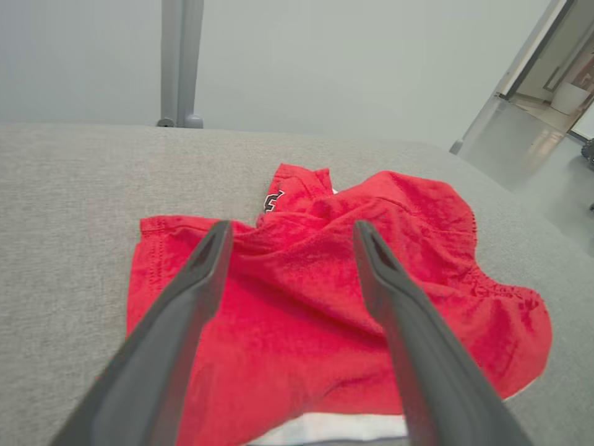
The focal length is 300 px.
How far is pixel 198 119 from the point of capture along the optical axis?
0.634m

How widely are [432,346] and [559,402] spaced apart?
237 millimetres

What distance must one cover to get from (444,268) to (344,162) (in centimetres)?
17.7

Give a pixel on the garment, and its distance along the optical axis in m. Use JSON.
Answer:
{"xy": [320, 297], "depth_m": 0.178}

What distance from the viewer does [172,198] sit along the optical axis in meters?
0.232

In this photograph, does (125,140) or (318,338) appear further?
(125,140)

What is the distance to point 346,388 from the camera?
157 millimetres

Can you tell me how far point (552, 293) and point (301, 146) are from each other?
0.994 feet

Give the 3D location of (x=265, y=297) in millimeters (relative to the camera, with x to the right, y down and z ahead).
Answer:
(-19, 46, 187)

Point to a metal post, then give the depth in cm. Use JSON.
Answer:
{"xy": [178, 62], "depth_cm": 54.6}

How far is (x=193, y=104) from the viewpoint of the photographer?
24.17 inches

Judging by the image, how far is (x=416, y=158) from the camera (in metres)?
0.468

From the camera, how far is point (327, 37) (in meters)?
0.649

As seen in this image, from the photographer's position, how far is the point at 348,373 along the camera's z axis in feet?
0.530

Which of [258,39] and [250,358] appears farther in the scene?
[258,39]

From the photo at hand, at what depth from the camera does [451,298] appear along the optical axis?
0.206 m

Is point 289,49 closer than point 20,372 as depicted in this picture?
No

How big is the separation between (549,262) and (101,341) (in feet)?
1.430

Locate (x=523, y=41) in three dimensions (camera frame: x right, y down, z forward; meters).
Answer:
(0.647, -0.519, 0.852)
